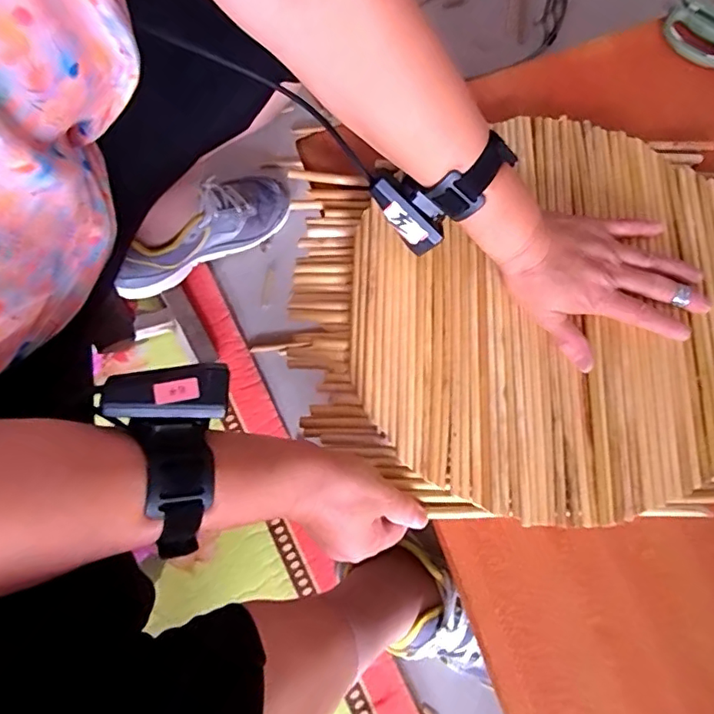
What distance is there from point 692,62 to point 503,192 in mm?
319

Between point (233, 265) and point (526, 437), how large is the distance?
479 millimetres

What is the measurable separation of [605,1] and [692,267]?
0.70 metres

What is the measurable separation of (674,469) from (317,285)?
1.069 ft

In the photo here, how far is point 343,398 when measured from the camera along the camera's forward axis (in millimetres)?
449

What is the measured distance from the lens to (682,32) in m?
0.49

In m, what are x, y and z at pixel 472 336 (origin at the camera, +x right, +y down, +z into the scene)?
(0.096, -0.018, 0.433)

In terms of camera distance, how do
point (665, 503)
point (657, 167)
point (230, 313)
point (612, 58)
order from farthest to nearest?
point (230, 313), point (612, 58), point (657, 167), point (665, 503)

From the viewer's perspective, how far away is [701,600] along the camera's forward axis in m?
0.40

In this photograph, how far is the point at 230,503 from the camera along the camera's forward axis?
1.131ft

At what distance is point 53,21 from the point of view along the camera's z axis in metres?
0.22

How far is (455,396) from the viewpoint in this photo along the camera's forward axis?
42.9cm

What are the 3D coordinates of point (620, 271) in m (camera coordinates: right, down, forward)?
(0.214, -0.069, 0.410)

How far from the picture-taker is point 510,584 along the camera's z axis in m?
0.42

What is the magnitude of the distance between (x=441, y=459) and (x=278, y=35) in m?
0.31

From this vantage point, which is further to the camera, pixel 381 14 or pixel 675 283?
pixel 675 283

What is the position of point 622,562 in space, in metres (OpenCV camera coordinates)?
(0.203, 0.155, 0.409)

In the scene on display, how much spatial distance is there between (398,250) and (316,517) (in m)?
0.21

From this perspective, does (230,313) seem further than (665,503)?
Yes

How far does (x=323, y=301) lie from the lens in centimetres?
46.8

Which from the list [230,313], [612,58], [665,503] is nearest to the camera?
[665,503]

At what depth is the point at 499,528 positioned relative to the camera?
42.8 centimetres

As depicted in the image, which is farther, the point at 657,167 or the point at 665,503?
the point at 657,167
